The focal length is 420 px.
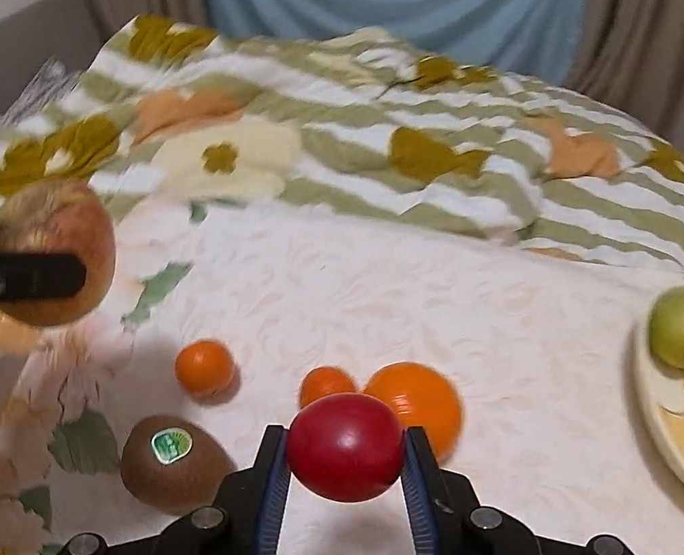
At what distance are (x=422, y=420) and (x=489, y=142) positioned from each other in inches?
27.14

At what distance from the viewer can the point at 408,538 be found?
0.190m

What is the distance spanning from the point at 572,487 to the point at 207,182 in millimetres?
676

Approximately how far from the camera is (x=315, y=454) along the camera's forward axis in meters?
0.096

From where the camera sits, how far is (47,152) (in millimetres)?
746

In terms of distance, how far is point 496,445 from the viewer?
223 mm

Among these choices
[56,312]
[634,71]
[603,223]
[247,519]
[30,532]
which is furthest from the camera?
[634,71]

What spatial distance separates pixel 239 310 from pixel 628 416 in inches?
11.44

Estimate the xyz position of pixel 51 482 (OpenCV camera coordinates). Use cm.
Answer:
(-19.7, 12.9, 20.2)

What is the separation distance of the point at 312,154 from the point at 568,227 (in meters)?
0.458

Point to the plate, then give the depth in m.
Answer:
(680, 462), 0.171 m

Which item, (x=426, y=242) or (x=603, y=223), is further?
(x=603, y=223)

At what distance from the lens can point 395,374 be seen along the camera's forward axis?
0.213 metres

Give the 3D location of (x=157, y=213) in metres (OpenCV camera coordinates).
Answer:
(-0.174, -0.065, 0.367)

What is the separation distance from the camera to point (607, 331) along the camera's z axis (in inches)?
10.86

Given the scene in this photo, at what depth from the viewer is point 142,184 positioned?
2.255 feet

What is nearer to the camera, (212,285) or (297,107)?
(212,285)

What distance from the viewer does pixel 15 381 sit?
0.239m
